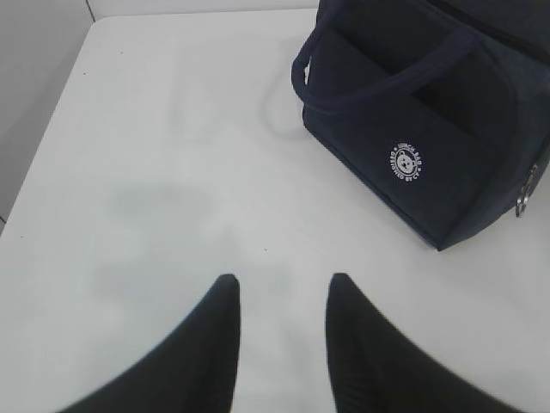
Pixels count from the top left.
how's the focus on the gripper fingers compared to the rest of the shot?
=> the gripper fingers look blurry, while the rest is fairly sharp.
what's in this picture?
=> a dark navy fabric bag with a strap and a round white logo sits at the upper right of a mostly empty white table, with two dark gripper fingers at the bottom.
Let me know whether the lunch bag @ [430, 129] is farther from the camera than 30 inches. Answer yes or no.
=> No
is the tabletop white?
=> yes, it's white
